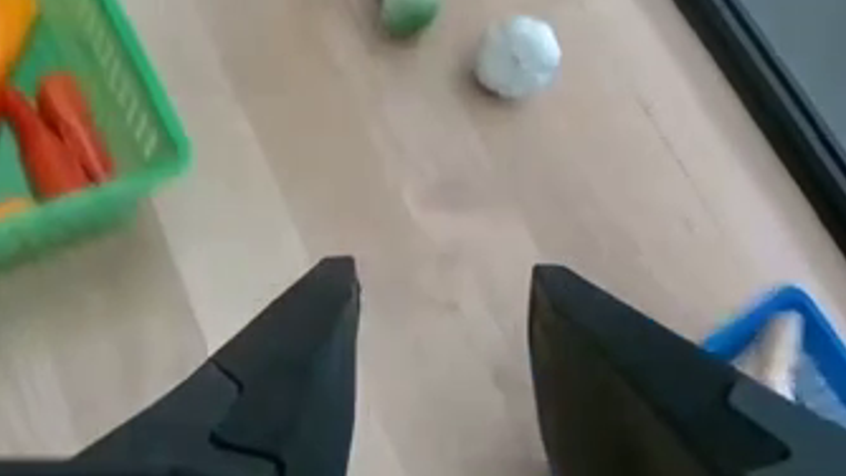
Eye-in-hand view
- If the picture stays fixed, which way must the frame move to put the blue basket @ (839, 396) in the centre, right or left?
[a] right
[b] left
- a
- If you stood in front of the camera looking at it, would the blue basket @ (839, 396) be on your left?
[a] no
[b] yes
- b
